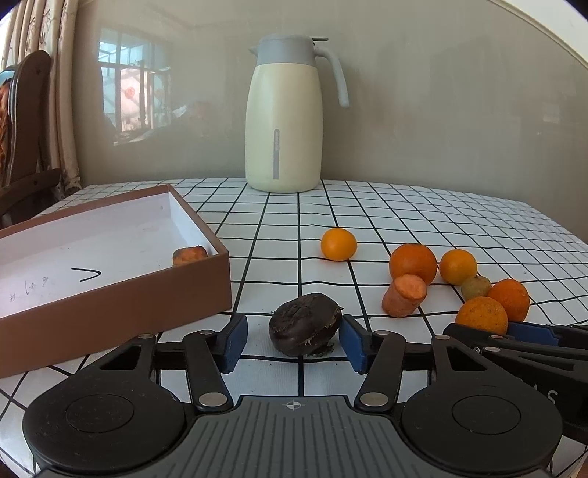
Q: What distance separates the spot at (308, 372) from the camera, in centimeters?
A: That's 14.7 cm.
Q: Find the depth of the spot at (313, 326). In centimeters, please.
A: 14.2 cm from the camera.
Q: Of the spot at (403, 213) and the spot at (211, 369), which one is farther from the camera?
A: The spot at (403, 213), it's more distant.
